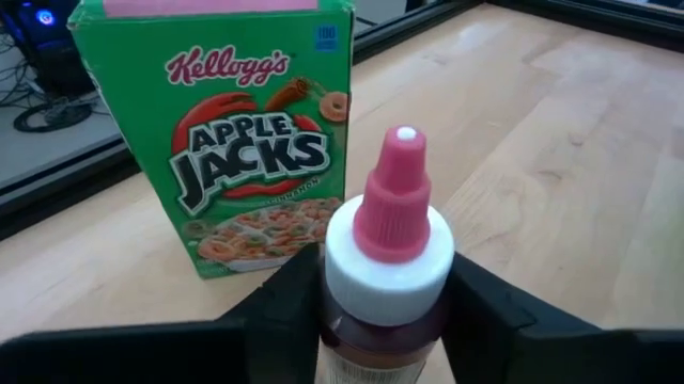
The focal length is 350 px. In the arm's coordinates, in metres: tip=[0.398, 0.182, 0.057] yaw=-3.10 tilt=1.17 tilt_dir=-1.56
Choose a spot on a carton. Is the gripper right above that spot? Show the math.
Carton: at (257, 139)
Spot straight below the gripper: (359, 342)
Error right in the image ≈ -0.042 m
Error up in the image ≈ 0.033 m
Image right, in the arm's axes = (cos(yaw), sin(yaw)) = (cos(-3.10), sin(-3.10)) = (-0.999, -0.042)
Image up, in the arm's axes = (-sin(yaw), cos(yaw)) = (0.042, -0.999)
Move = error right * image right + error up * image up = -0.042 * (-0.999, -0.042) + 0.033 * (0.042, -0.999) = (0.043, -0.031) m
Target = tip + move = (0.398, 0.182) + (0.043, -0.031) = (0.441, 0.151) m
Length of the move = sqrt(0.043^2 + (-0.031)^2) = 0.053 m
Lined up (within 0.02 m)? 0.053 >= 0.02, so no
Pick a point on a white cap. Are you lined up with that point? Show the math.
White cap: at (387, 286)
Spot straight below the gripper: (359, 342)
Error right in the image ≈ -0.003 m
Error up in the image ≈ -0.029 m (as if seen from straight overhead; perspective puts the point's pixel above the landing spot)
Image right, in the arm's axes = (cos(yaw), sin(yaw)) = (cos(-3.10), sin(-3.10)) = (-0.999, -0.042)
Image up, in the arm's axes = (-sin(yaw), cos(yaw)) = (0.042, -0.999)
Move = error right * image right + error up * image up = -0.003 * (-0.999, -0.042) + (-0.029) * (0.042, -0.999) = (0.002, 0.029) m
Target = tip + move = (0.398, 0.182) + (0.002, 0.029) = (0.400, 0.211) m
Length of the move = sqrt(0.002^2 + 0.029^2) = 0.029 m
Lined up (within 0.02 m)? 0.029 >= 0.02, so no
